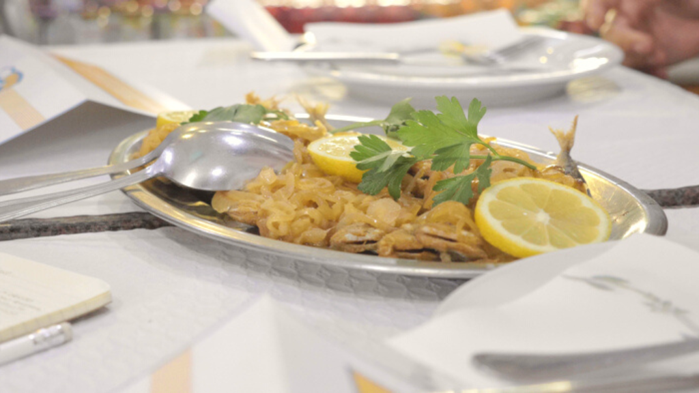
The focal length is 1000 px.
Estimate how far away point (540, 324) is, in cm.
36.1
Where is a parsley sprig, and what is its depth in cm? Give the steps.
Location: (429, 144)
Edge pixels: (350, 155), (533, 166)
Span in the image = √((533 − 350)² + (166 − 155)²) = 183 px
Physical span ≈ 8.8 cm
Depth = focal length × physical span / span in the image = 1000 × 8.8 / 183 = 48.1 cm
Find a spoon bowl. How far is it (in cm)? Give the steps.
Location: (222, 155)
Edge pixels: (151, 166), (292, 147)
Span in the image = √((292 − 151)² + (166 − 147)²) = 142 px
Physical span ≈ 7.4 cm
Depth = focal length × physical span / span in the image = 1000 × 7.4 / 142 = 52.1 cm
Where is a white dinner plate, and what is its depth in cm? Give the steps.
Location: (481, 81)
Edge pixels: (304, 70), (620, 61)
Span in the image = √((620 − 304)² + (70 − 61)²) = 316 px
Physical span ≈ 24.4 cm
Depth = focal length × physical span / span in the image = 1000 × 24.4 / 316 = 77.2 cm
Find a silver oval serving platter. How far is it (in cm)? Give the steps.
Location: (248, 237)
Edge pixels: (125, 191), (667, 220)
Span in the image = √((667 − 125)² + (220 − 191)²) = 543 px
Physical span ≈ 25.0 cm
Depth = focal length × physical span / span in the image = 1000 × 25.0 / 543 = 46.0 cm
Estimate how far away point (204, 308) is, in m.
0.426
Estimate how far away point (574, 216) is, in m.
0.442
